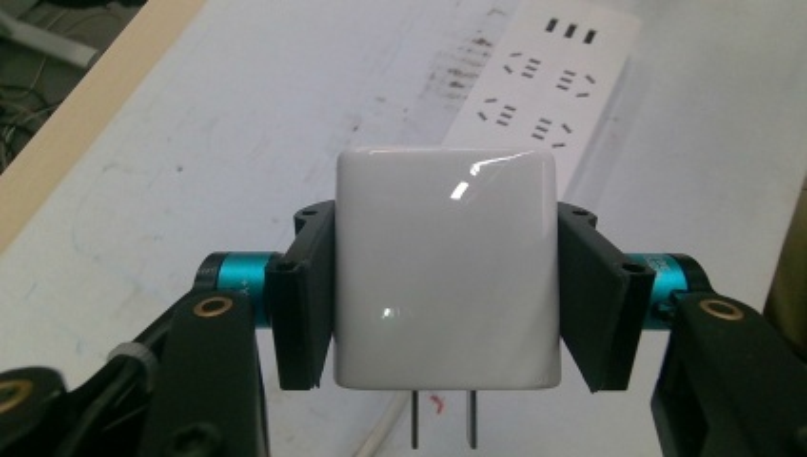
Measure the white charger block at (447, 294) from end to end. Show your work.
Real size ≈ 5.3 cm
Opposite edges: (447, 149), (447, 389)
Apparent size = 389 − 149 = 240 px
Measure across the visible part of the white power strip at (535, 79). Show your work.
Real size ≈ 8.6 cm
Opposite edges: (489, 57), (602, 111)
Apparent size = √((602 − 489)² + (111 − 57)²) = 125 px
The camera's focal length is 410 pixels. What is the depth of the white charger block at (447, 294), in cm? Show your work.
Distance from the camera = focal length × real size ÷ apparent size = 410 × 5.3 ÷ 240 = 9.1 cm
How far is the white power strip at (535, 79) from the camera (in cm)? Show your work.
Distance from the camera = focal length × real size ÷ apparent size = 410 × 8.6 ÷ 125 = 28.2 cm
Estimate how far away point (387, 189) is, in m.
0.094
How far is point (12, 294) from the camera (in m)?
0.318
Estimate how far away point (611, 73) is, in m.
0.277
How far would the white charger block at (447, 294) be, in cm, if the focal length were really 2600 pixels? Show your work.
Distance from the camera = focal length × real size ÷ apparent size = 2600 × 5.3 ÷ 240 = 57.4 cm
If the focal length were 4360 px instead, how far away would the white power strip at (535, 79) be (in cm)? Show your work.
Distance from the camera = focal length × real size ÷ apparent size = 4360 × 8.6 ÷ 125 = 300.0 cm
